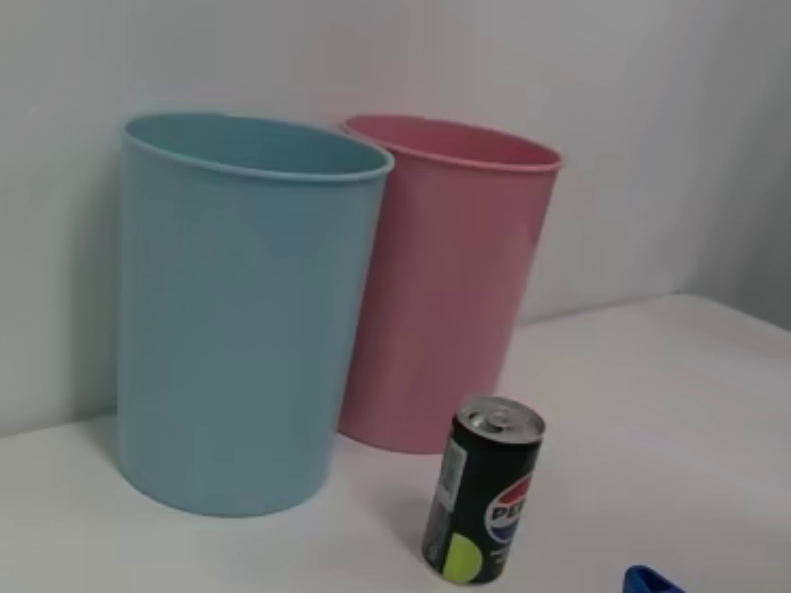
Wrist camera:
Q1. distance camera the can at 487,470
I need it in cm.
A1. 44.9 cm

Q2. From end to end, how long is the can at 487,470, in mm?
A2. 108 mm

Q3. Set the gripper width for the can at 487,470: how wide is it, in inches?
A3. 1.8 in

